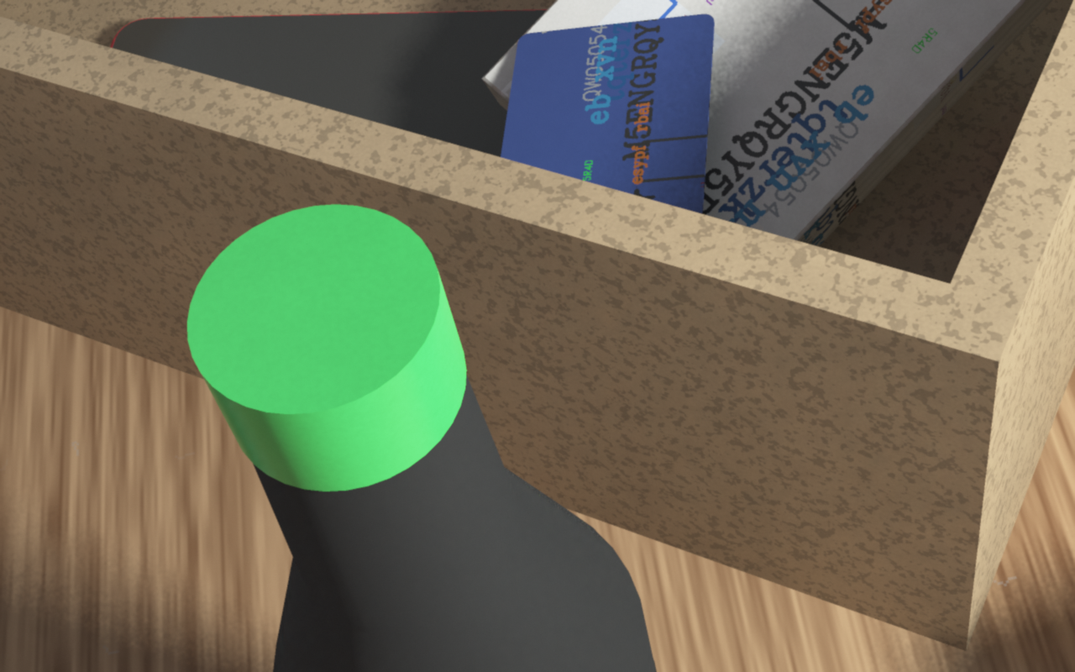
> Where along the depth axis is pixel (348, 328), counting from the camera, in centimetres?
20.4 centimeters.
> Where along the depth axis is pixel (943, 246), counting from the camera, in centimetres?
48.0 centimeters.
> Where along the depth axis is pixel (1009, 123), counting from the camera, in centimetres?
50.1 centimeters.
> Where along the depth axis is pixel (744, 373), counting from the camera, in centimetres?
36.2 centimeters.
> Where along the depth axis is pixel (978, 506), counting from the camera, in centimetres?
36.1 centimeters.
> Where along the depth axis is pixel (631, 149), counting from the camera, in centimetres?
45.2 centimeters.
